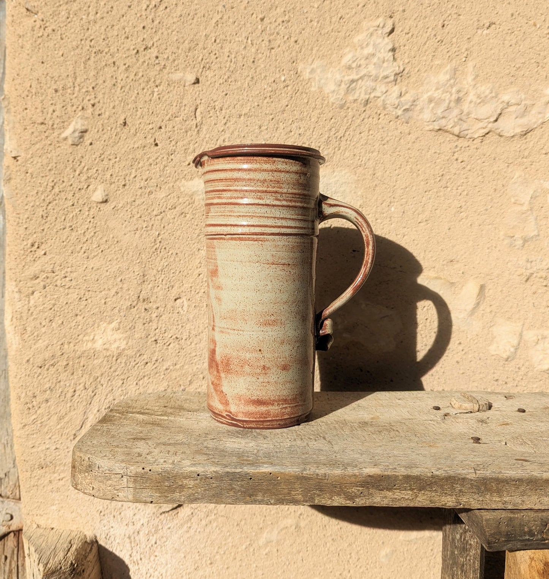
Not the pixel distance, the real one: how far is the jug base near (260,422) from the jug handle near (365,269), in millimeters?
Roughly 169 millimetres.

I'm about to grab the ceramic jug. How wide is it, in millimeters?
Roughly 138 millimetres.

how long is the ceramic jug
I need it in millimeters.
Roughly 249 millimetres.

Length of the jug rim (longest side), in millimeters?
Roughly 109 millimetres.

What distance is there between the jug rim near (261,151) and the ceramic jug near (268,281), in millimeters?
Roughly 112 millimetres.

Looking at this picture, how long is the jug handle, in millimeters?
Roughly 134 millimetres.

